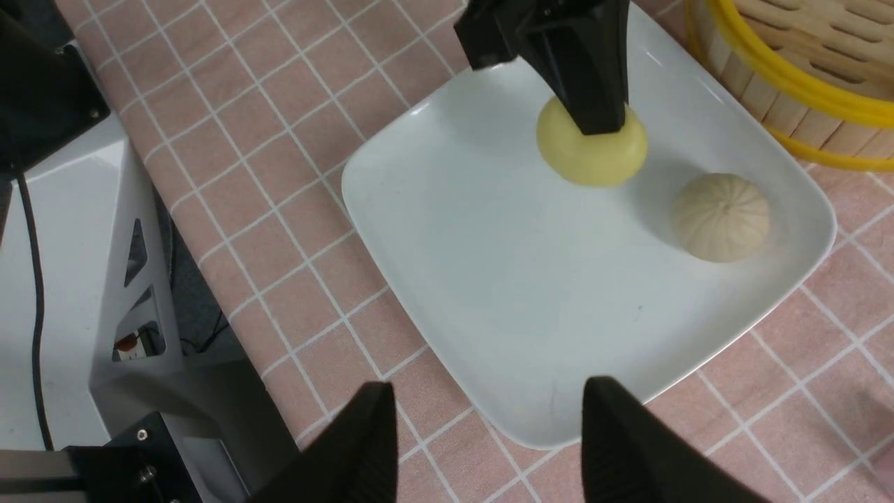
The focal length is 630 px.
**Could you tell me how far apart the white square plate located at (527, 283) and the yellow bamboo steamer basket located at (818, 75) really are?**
21.6cm.

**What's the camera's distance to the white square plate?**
40.3cm.

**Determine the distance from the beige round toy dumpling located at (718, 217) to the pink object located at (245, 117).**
34.0cm.

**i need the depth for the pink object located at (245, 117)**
47.8cm.

